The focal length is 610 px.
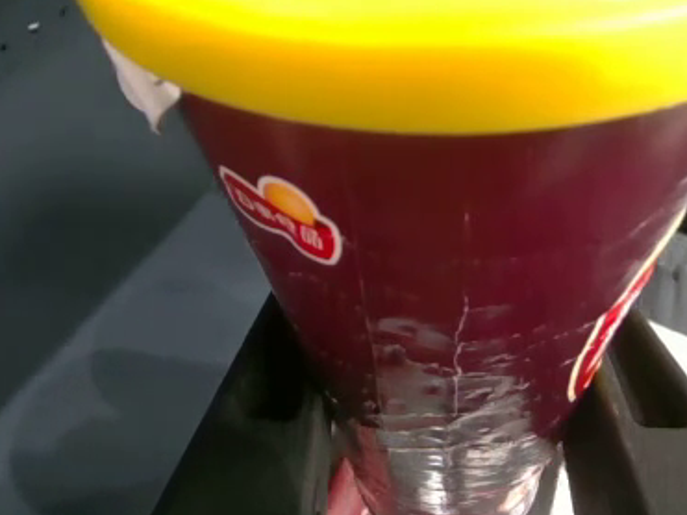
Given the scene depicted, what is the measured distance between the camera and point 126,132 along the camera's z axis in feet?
1.23

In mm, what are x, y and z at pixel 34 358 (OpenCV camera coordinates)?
(-138, 46, 278)

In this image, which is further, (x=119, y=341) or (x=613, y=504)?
(x=119, y=341)

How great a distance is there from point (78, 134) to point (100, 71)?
57 millimetres

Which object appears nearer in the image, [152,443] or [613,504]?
[613,504]

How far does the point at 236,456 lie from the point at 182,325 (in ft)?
0.80

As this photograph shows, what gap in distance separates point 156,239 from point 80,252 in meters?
0.04

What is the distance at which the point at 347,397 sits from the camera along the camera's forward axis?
0.08m

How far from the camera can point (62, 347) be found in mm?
285

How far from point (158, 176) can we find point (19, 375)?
136 mm

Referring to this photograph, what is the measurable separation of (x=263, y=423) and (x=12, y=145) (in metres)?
0.33

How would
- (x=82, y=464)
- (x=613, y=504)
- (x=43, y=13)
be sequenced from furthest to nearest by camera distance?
1. (x=43, y=13)
2. (x=82, y=464)
3. (x=613, y=504)

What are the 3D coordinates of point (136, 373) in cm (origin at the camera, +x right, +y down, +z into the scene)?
(-9.7, 5.4, 28.7)

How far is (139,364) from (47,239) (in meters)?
0.09

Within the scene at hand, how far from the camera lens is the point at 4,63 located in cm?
36.6

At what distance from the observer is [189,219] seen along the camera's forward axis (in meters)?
0.34

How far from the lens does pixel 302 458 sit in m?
0.08

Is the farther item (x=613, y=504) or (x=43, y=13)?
(x=43, y=13)

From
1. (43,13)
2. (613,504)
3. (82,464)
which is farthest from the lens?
(43,13)

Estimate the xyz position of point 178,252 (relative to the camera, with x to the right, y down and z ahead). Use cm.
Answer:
(-8.8, -0.2, 33.0)

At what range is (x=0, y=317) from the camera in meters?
0.28

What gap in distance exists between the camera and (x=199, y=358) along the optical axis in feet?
0.99

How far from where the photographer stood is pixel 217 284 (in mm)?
328
